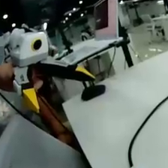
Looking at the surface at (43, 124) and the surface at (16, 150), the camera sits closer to the surface at (16, 150).
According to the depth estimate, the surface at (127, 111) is 42 cm from the camera.
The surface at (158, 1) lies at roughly 498 cm from the camera.
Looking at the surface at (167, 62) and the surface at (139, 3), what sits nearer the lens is the surface at (167, 62).
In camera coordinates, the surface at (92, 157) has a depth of 32 cm.
